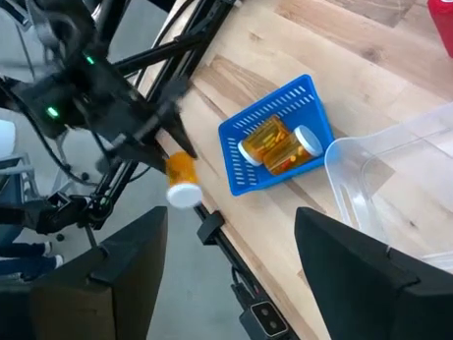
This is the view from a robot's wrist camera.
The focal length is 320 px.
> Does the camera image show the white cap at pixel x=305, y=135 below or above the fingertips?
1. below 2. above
2. above
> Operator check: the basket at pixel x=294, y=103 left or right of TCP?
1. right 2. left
1. right
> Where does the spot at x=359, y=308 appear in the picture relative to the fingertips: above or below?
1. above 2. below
2. below
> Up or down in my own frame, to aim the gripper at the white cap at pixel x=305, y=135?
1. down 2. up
1. down
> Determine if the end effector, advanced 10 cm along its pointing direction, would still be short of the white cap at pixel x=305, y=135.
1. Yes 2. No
1. Yes
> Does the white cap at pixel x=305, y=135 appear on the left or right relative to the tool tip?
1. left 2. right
2. right
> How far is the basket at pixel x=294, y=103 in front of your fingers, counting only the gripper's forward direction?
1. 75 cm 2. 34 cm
2. 34 cm
